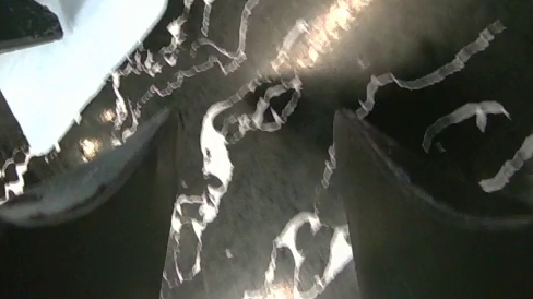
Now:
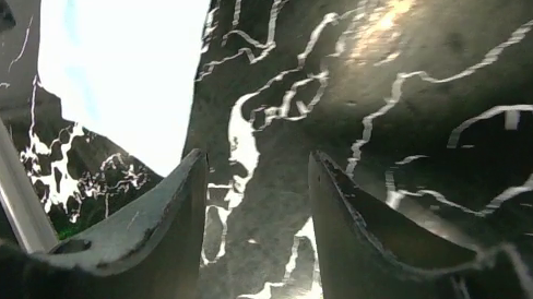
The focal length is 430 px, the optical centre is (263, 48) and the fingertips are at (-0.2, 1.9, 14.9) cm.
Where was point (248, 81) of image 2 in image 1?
[219, 92]
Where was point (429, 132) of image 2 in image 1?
[403, 137]
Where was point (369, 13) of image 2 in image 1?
[341, 21]
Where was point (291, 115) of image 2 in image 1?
[265, 126]
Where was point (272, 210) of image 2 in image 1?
[249, 221]
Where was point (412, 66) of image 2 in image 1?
[384, 70]
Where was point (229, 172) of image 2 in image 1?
[203, 186]
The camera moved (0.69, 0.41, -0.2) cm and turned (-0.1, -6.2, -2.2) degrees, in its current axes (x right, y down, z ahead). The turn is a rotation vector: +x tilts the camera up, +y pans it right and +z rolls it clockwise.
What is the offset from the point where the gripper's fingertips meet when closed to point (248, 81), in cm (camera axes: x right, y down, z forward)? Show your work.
Match in image 1: (219, 92)
Lens distortion: small
Corrected for the turn = (219, 92) rotated by (0.1, 6.2, 2.2) degrees = (264, 90)
Disparity in x = 264 - 248 = 16 px
Pixels from centre = 264 - 263 = 1 px
Depth = (focal length * move right - pixels from centre * move ahead) / disparity = (430 * 0.69 - 1 * (-0.2)) / 16 = (296.7 - (-0.2)) / 16 = 296.9 / 16 = 18.6 cm
Right of the camera = (x - centre x) * depth / focal length = (248 - 263) * 18.6 / 430 = -0.6 cm
Down from the camera = (y - centre y) * depth / focal length = (81 - 48) * 18.6 / 430 = 1.4 cm
From the fingertips = (right, down, depth) - fingertips = (-0.6, 1.4, 18.6) - (-0.2, 1.9, 14.9) = (-0.4, -0.5, 3.7) cm
Between the fingers? no
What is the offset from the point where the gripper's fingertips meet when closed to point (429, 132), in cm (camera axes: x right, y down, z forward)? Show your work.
Match in image 1: (403, 137)
Lens distortion: small
Corrected for the turn = (403, 137) rotated by (0.1, 6.2, 2.2) degrees = (453, 146)
Disparity in x = 453 - 429 = 24 px
Pixels from centre = 453 - 263 = 190 px
Depth = (focal length * move right - pixels from centre * move ahead) / disparity = (430 * 0.69 - 190 * (-0.2)) / 24 = (296.7 - (-38)) / 24 = 334.7 / 24 = 13.9 cm
Right of the camera = (x - centre x) * depth / focal length = (429 - 263) * 13.9 / 430 = 5.4 cm
Down from the camera = (y - centre y) * depth / focal length = (132 - 48) * 13.9 / 430 = 2.7 cm
From the fingertips = (right, down, depth) - fingertips = (5.4, 2.7, 13.9) - (-0.2, 1.9, 14.9) = (5.6, 0.8, -1.0) cm
Between the fingers? no
